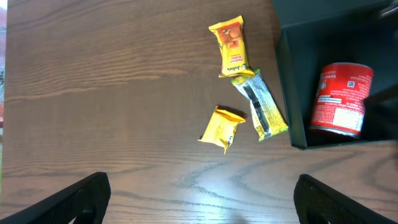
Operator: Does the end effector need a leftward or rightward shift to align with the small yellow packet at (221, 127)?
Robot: To line up with the small yellow packet at (221, 127), the gripper must shift right.
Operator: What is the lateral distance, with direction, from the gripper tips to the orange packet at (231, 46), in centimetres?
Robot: The sideways correction needed to align the end effector with the orange packet at (231, 46) is 5.6 centimetres right.
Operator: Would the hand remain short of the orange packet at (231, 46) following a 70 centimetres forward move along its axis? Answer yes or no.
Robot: no
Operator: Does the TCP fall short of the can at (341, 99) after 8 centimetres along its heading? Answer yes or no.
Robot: yes
